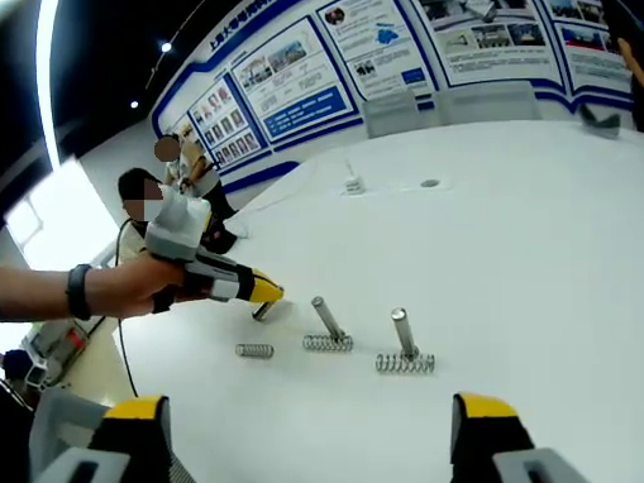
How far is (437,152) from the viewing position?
660mm

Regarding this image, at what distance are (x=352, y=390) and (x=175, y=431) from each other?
22.5 centimetres

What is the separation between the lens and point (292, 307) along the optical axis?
34.6 cm

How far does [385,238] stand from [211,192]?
226.7 centimetres

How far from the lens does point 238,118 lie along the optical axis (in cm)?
286.6

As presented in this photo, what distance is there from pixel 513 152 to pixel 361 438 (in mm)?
656

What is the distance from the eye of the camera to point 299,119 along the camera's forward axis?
2.525 metres

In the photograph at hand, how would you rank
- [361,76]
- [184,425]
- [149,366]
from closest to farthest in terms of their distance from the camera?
[184,425], [149,366], [361,76]

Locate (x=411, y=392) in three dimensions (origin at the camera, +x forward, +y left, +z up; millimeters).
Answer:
(184, -76, -121)

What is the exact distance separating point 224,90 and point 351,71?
1605 millimetres

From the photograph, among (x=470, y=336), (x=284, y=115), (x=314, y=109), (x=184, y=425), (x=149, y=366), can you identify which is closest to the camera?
(x=470, y=336)

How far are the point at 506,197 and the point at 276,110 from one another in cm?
269.4

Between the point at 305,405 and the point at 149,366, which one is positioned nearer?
the point at 305,405

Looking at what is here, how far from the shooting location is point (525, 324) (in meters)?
0.182

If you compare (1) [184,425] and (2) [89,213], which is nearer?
(1) [184,425]

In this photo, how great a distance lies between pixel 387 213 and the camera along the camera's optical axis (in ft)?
1.523

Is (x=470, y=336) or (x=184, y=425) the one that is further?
(x=184, y=425)

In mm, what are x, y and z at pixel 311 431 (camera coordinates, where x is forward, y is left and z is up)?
(185, 7, -161)

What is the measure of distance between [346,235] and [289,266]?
0.361 ft

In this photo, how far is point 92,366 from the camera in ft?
6.692

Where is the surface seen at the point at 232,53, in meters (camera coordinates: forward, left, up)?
(2.282, 0.942, 2.115)

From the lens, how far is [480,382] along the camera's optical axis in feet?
0.534

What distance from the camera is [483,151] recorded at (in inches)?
21.90
